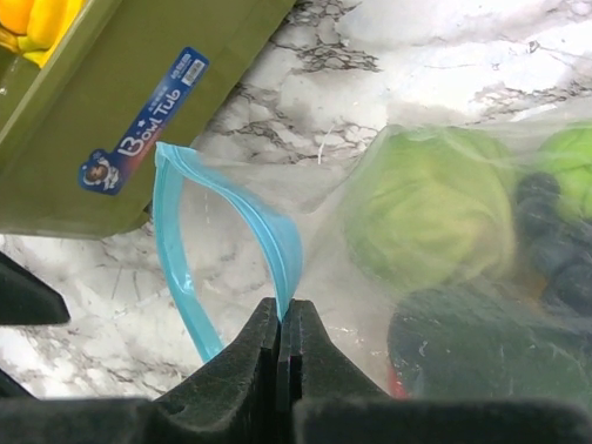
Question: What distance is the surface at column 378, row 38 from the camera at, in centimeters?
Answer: 37.7 cm.

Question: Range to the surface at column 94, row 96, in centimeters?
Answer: 30.6 cm.

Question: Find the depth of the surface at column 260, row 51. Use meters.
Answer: 0.422 m.

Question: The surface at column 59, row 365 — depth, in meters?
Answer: 0.470 m.

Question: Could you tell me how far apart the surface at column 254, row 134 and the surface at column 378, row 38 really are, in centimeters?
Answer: 11.9 cm.

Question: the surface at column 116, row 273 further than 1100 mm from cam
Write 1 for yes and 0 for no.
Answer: 0

